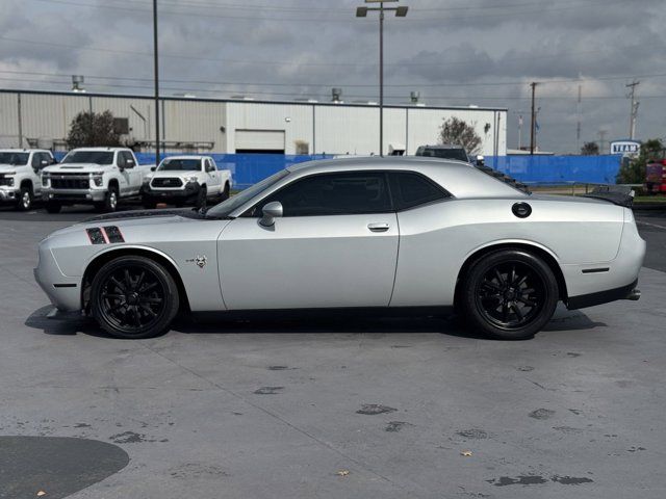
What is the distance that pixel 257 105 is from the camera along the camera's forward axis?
70.9 m

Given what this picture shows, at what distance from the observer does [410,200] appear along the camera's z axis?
7441 mm

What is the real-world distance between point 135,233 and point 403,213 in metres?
2.27

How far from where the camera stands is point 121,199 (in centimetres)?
2652

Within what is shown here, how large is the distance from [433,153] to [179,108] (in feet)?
149

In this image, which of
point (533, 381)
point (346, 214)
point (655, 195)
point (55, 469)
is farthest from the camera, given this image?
point (655, 195)

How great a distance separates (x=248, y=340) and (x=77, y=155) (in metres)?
20.5

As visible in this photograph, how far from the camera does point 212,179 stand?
2845 cm

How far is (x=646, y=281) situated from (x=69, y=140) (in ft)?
178

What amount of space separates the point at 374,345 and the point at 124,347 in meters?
2.07

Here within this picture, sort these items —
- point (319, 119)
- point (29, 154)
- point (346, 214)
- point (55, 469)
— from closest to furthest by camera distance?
point (55, 469) < point (346, 214) < point (29, 154) < point (319, 119)

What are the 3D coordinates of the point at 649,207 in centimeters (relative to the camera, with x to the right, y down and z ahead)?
(1052, -140, 2891)

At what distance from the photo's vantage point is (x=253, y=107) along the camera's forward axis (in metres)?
70.9

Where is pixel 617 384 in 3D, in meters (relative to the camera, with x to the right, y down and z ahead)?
(1.98, 0.94, 6.07)

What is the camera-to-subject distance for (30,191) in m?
26.8

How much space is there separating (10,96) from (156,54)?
35.6 m

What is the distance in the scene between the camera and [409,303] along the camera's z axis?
289 inches

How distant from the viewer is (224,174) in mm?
30219

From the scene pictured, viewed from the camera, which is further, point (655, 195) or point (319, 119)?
point (319, 119)

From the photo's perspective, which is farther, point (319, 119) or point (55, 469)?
point (319, 119)

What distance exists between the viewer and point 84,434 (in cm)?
496

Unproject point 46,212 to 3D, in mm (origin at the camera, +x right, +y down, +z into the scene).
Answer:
(-8594, -1107, 26109)

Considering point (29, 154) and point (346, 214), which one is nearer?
point (346, 214)
